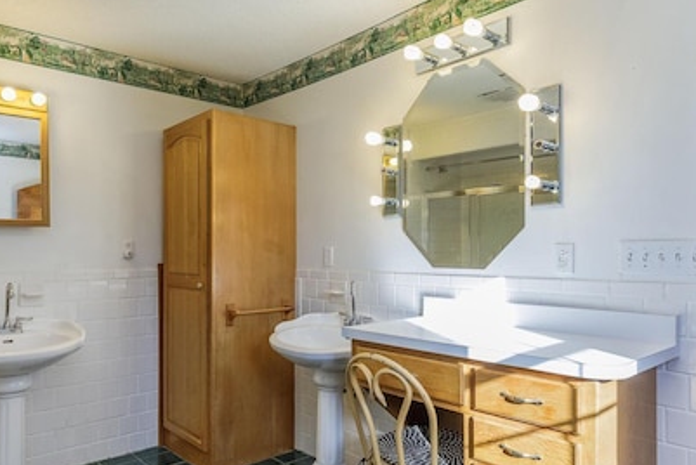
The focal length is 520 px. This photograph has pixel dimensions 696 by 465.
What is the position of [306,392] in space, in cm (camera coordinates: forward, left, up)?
(302, 26, -96)

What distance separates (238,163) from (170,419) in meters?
1.59

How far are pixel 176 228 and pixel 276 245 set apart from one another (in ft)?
2.01

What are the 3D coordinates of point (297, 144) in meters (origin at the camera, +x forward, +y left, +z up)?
(3.18, 0.32, 0.53)

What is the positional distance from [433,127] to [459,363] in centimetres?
123

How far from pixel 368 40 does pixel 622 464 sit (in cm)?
221

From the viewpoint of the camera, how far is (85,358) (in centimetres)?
279

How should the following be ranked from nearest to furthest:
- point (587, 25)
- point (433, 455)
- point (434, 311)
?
1. point (433, 455)
2. point (587, 25)
3. point (434, 311)

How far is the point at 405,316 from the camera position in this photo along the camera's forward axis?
2585mm

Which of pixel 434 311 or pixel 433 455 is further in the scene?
pixel 434 311

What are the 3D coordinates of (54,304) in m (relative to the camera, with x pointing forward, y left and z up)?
(2.67, 1.62, -0.40)

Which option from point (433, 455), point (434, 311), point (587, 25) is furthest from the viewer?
point (434, 311)

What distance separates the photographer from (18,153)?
2.56m

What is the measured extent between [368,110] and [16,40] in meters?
1.90

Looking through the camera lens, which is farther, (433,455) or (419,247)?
(419,247)

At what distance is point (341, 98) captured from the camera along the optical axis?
2.95 m

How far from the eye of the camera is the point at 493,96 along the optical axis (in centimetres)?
231

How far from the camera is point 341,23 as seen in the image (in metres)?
2.72

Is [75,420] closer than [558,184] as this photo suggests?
No

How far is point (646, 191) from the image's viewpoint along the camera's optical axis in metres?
1.88

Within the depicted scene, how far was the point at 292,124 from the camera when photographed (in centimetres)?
322

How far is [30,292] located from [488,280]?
90.9 inches

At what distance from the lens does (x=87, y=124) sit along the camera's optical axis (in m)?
2.86
